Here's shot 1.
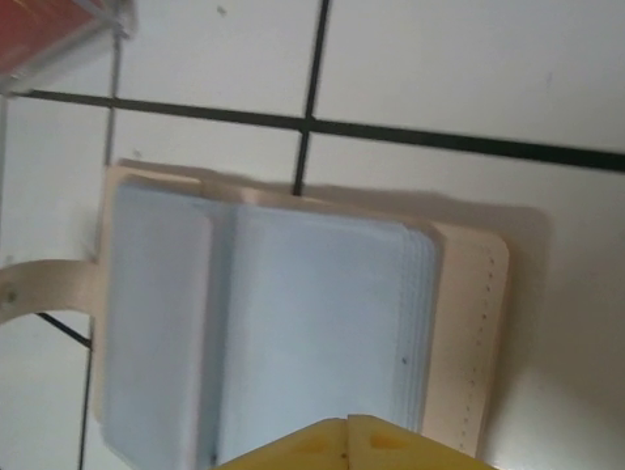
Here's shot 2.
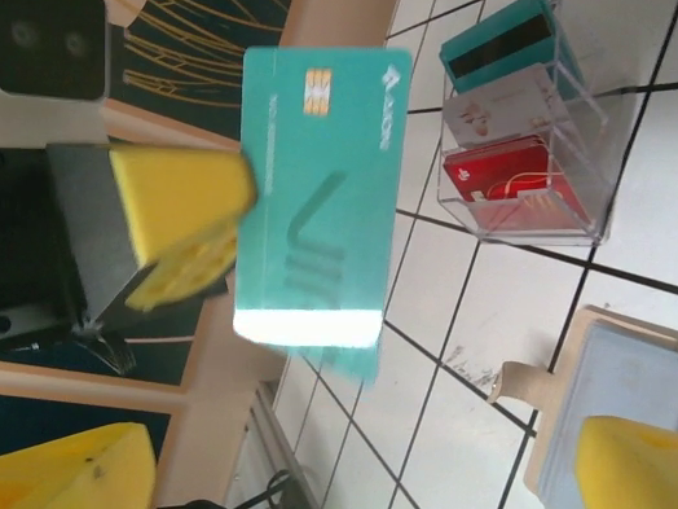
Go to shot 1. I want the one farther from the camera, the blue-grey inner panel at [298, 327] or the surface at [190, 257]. surface at [190, 257]
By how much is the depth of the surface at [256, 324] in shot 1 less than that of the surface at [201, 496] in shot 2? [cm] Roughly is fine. 62
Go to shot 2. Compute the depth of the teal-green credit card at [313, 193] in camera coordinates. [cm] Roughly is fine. 14
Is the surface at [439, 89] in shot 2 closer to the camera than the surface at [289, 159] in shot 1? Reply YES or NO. NO
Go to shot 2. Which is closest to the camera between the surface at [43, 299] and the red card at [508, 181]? surface at [43, 299]
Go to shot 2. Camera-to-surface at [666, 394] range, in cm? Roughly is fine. 21
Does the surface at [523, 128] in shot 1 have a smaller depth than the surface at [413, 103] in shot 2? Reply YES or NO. YES
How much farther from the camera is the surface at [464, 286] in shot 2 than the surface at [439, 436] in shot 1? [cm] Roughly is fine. 26
